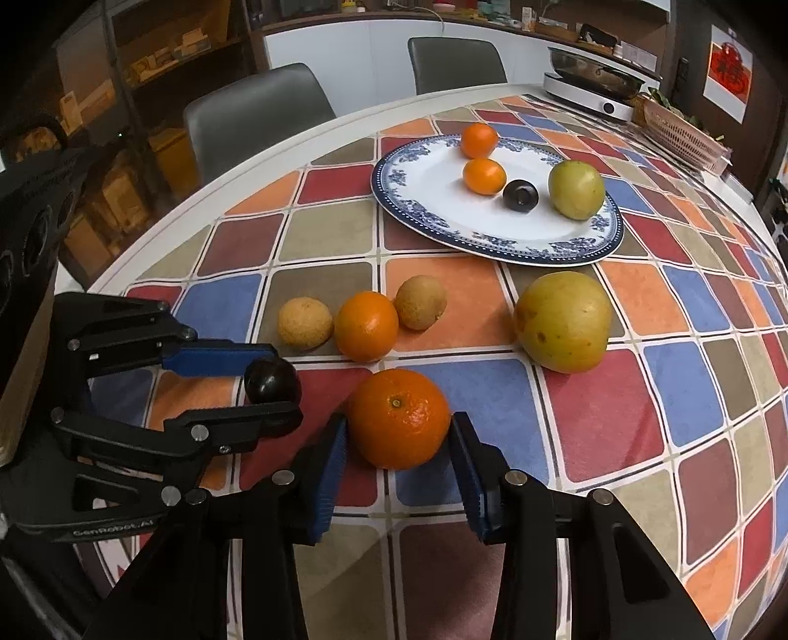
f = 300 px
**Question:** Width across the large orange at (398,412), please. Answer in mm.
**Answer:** 38 mm

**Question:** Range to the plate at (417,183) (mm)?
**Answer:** 232 mm

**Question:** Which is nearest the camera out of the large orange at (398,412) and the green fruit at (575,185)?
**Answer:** The large orange

